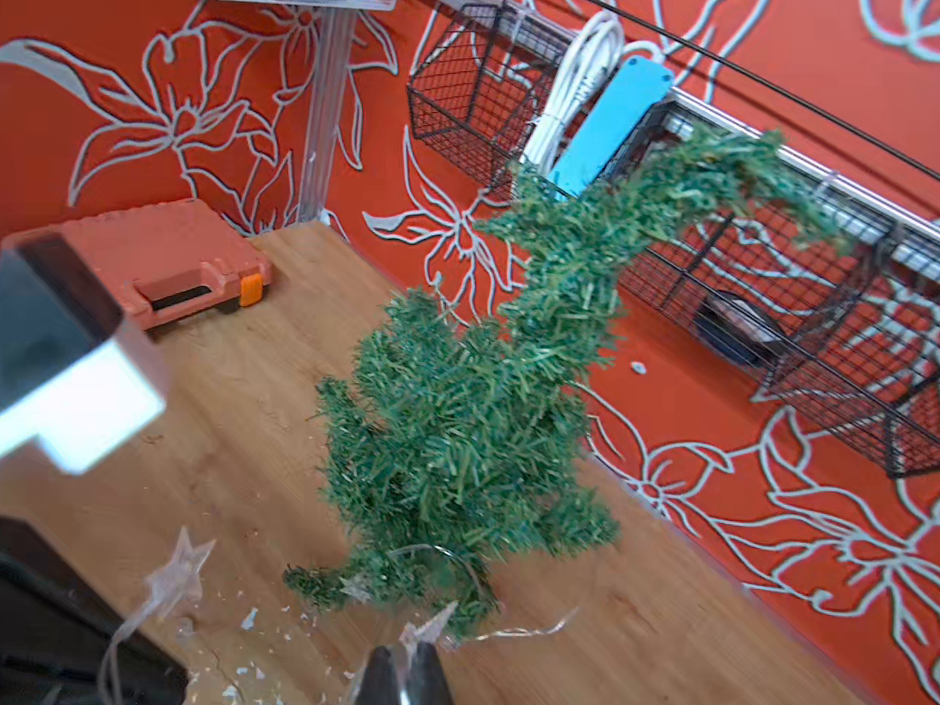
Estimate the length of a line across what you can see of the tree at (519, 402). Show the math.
True span ≈ 36.0 cm
Edge pixels: (336, 608), (754, 139)
Apparent span = √((754 - 336)² + (608 - 139)²) = 628 px
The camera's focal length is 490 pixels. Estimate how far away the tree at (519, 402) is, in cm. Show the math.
Depth = focal length × true span / apparent span = 490 × 36.0 / 628 = 28.1 cm
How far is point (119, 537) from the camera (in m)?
0.457
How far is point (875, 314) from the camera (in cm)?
47.8
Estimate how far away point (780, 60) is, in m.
0.451
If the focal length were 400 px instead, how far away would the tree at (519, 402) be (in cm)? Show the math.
Depth = focal length × true span / apparent span = 400 × 36.0 / 628 = 22.9 cm
